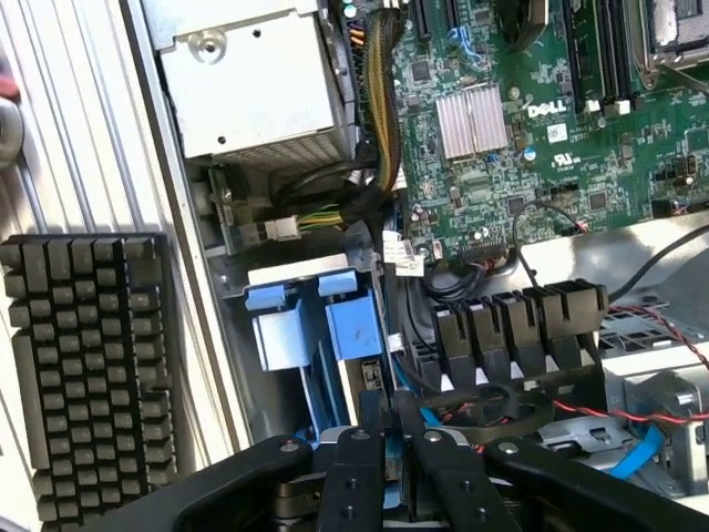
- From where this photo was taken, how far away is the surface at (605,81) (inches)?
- approx. 11in
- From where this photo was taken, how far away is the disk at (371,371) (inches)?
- approx. 8in
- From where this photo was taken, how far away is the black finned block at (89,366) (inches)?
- approx. 13in
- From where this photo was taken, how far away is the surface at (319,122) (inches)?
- approx. 7in
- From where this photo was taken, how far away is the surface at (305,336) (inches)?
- approx. 8in
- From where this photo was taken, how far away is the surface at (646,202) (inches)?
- approx. 12in
